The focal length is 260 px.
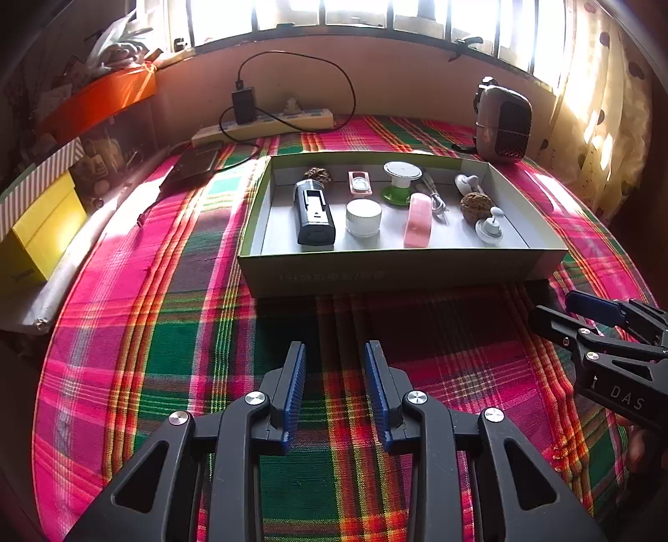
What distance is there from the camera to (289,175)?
241 mm

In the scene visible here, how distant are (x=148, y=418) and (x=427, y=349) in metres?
0.168

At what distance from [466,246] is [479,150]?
0.265m

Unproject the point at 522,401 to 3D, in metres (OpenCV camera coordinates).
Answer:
(0.110, 0.069, 0.109)

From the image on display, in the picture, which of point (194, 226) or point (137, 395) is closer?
point (137, 395)

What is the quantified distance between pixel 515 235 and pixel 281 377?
239mm

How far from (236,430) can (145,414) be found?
3.84 inches

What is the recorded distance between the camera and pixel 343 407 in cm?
11.7

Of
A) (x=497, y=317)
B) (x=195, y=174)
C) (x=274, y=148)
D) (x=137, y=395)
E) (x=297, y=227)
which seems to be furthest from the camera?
(x=274, y=148)

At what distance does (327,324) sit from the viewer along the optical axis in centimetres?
14.7

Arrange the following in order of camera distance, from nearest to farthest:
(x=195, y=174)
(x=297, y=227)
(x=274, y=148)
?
(x=297, y=227) < (x=195, y=174) < (x=274, y=148)

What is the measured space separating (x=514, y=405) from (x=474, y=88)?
2.178 feet

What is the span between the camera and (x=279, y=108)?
45.0 centimetres

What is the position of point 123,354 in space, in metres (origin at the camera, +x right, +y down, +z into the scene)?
(-0.145, 0.049, 0.129)

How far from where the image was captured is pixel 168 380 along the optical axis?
0.398ft

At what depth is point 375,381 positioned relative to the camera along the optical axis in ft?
0.303

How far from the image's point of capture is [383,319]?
149mm

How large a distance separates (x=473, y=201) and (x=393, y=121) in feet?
1.225

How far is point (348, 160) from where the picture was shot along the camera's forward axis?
0.233 metres

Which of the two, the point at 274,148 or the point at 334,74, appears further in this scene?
the point at 334,74

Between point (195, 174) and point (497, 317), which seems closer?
point (497, 317)

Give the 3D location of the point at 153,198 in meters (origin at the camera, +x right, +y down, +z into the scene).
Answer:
(-0.231, -0.109, 0.258)

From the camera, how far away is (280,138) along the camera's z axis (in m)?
0.369
